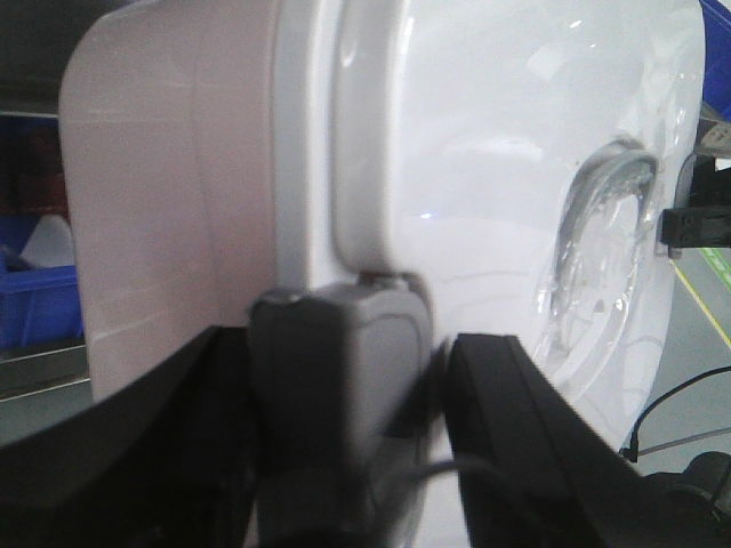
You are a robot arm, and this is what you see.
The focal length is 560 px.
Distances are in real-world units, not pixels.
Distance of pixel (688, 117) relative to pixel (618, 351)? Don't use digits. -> eleven centimetres
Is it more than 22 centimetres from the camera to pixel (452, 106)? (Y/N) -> N
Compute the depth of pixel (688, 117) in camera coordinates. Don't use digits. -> twenty-five centimetres
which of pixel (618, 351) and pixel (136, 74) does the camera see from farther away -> pixel (618, 351)
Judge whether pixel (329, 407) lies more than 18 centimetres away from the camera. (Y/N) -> N
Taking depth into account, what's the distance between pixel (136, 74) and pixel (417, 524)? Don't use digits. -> twelve centimetres
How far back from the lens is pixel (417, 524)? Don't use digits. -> fourteen centimetres
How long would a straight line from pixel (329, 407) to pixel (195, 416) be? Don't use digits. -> two centimetres
